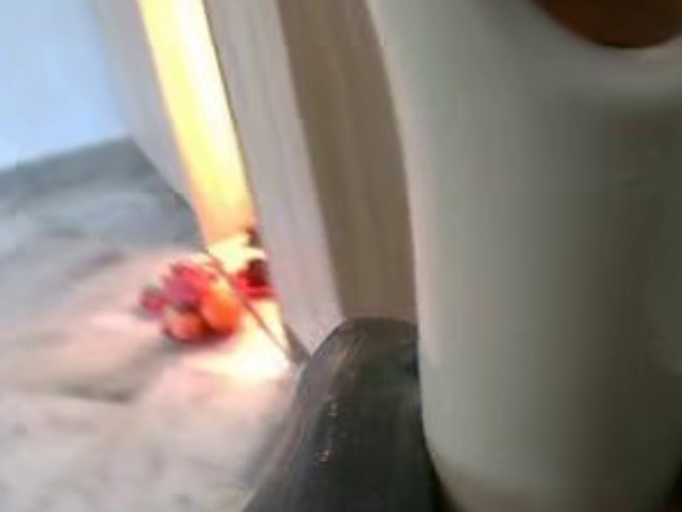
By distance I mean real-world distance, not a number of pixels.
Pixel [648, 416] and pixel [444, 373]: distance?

14 mm.

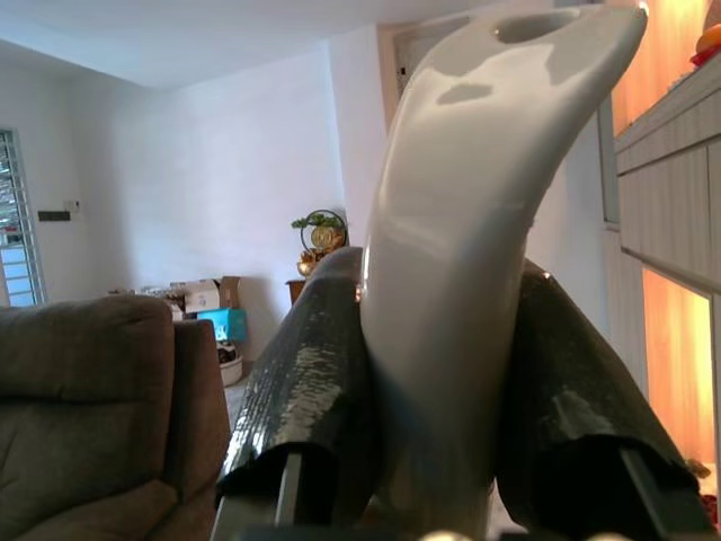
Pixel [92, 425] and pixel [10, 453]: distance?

222 mm.

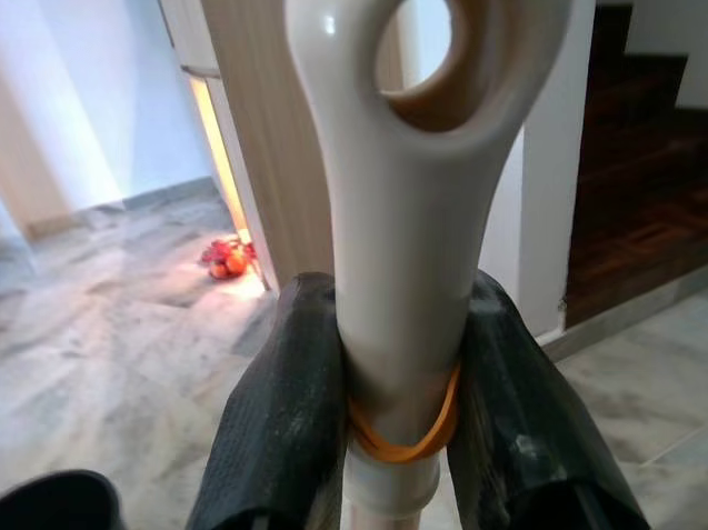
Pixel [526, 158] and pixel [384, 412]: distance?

853 mm.

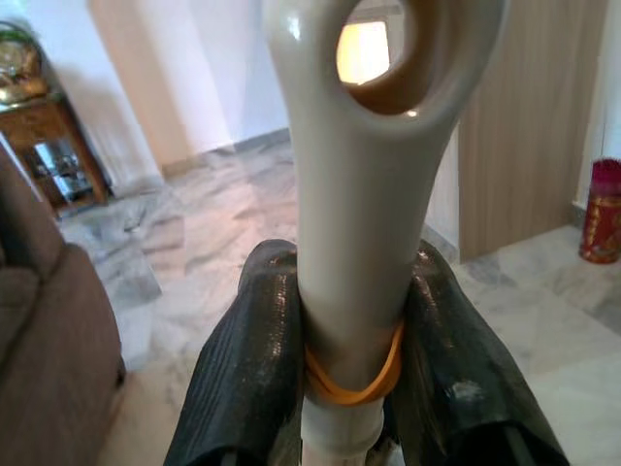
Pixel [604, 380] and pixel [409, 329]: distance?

1059 mm.

